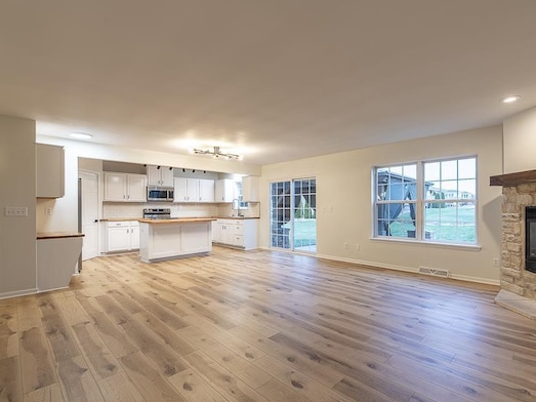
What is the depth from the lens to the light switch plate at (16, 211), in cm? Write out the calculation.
Edge pixels: (4, 211), (28, 211)
Actual span across the view: about 31.1 cm
Apparent span = 28 - 4 = 24 px
Focal length: about 280 px
Distance = focal length * actual span / apparent span = 280 * 31.1 / 24 = 362.8 cm
